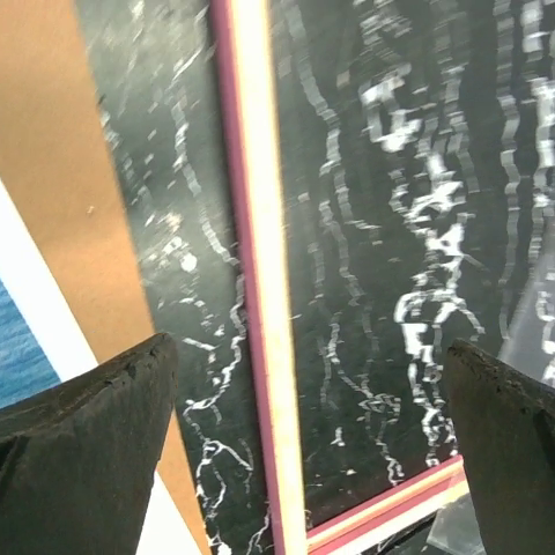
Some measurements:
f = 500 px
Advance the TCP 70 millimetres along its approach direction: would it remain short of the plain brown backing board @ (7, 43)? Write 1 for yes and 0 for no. 1
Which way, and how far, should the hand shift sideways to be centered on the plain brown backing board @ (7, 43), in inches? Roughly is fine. Left 4 inches
